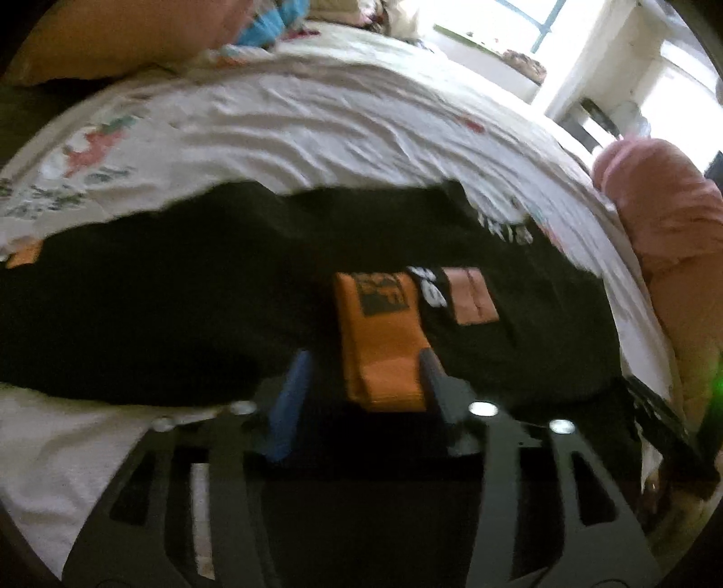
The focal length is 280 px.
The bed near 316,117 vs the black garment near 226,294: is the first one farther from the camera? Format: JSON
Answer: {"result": true}
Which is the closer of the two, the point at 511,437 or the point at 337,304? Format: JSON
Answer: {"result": "point at 511,437"}
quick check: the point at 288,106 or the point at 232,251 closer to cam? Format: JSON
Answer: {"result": "point at 232,251"}
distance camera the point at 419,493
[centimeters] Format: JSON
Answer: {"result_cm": 11.4}
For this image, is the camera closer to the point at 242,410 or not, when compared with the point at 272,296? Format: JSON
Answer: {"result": true}
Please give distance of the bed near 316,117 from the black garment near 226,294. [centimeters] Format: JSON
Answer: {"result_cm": 25.3}
